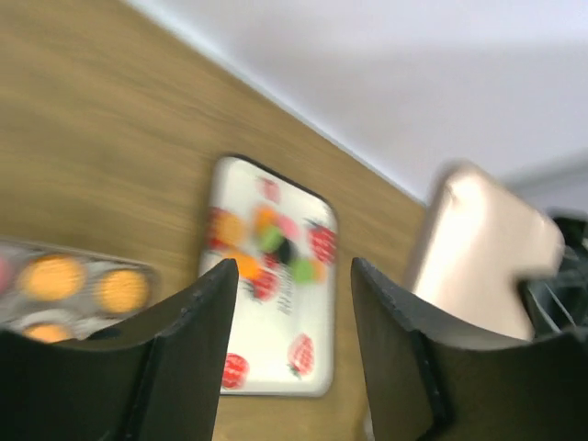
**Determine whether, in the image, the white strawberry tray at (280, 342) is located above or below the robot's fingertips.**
Below

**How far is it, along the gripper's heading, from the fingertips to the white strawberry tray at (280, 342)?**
5.1 inches

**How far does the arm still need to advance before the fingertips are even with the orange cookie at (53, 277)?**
4.0 inches

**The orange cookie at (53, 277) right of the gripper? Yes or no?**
No

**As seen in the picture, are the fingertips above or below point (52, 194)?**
Below

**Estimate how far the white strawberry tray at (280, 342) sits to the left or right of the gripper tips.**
0.9 inches left

